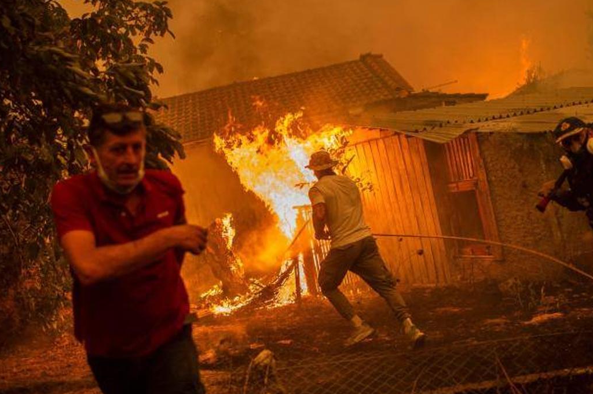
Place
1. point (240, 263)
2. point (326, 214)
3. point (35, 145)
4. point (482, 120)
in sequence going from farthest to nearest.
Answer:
point (240, 263)
point (482, 120)
point (326, 214)
point (35, 145)

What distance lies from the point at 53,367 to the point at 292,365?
4.30 m

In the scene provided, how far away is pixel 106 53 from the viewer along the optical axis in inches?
221

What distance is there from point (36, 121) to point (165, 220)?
9.34ft

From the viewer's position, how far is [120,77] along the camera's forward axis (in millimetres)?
4400

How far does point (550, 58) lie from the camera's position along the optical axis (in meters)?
64.6

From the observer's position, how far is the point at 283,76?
79.9 ft

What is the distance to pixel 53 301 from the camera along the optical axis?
7.73 metres

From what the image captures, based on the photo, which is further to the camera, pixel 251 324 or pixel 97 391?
pixel 251 324

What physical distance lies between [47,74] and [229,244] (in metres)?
8.46

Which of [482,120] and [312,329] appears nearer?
[312,329]

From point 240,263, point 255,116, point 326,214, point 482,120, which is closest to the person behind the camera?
point 326,214

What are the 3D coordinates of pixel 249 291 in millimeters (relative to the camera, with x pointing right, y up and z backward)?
(-1034, -2102, -11775)

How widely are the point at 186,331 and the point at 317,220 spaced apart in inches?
148

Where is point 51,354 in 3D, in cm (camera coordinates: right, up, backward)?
(-408, -265, -911)

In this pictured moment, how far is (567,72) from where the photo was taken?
56.3m

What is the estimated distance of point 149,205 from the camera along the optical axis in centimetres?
250

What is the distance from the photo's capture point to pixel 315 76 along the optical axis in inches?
937

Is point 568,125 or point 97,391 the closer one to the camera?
point 568,125

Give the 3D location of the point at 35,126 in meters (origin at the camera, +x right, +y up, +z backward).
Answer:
(-2.22, 0.60, -4.75)

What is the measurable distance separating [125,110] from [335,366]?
3.75 meters

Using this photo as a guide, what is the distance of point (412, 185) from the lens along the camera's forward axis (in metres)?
10.1

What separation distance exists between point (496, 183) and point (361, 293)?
11.3ft
